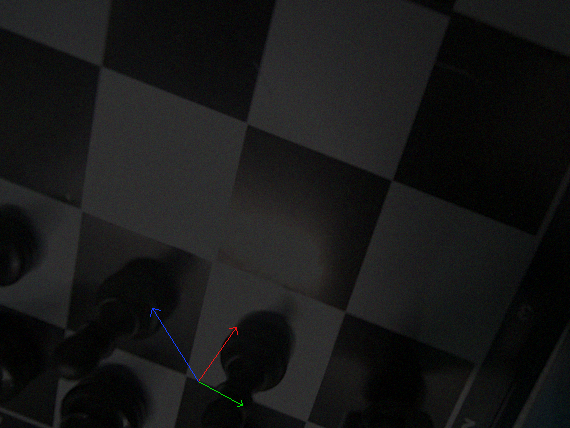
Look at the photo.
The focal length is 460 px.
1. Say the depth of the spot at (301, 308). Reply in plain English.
Approximately 109 mm.
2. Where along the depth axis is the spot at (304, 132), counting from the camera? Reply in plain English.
Somewhere near 94 mm.
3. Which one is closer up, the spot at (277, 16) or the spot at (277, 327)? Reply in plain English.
The spot at (277, 16).
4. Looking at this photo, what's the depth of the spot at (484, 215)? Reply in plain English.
Roughly 89 mm from the viewpoint.
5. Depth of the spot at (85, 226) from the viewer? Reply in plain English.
Looks like 118 mm.
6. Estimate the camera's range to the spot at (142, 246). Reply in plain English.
The camera is 115 mm from the spot at (142, 246).
